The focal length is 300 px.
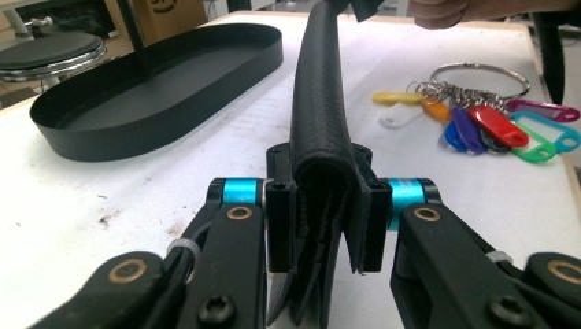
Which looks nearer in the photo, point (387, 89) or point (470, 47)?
point (387, 89)

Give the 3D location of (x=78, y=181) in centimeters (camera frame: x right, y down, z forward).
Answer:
(-16.0, 1.3, 22.3)

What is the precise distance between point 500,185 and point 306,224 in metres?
0.164

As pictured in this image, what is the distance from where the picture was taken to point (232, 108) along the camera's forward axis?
0.294 meters

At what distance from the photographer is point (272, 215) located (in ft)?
0.266

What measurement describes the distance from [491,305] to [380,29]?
1.609ft

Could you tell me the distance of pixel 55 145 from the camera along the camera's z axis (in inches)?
9.45

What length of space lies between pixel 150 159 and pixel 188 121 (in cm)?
4.6

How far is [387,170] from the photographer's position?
209mm

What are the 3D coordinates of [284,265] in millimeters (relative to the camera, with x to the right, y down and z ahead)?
(-2, 29, 87)

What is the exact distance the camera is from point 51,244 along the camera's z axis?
17.8 cm

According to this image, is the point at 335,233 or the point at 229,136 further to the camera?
the point at 229,136

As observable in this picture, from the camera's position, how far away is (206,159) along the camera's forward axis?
0.763 ft

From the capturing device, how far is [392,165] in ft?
0.697

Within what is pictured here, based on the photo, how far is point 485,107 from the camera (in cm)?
23.4

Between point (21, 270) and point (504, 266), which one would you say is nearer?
point (504, 266)

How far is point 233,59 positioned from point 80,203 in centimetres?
26.6

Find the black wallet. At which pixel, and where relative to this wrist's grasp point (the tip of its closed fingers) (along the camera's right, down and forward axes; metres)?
(315, 82), offset (0.000, -0.039, 0.003)
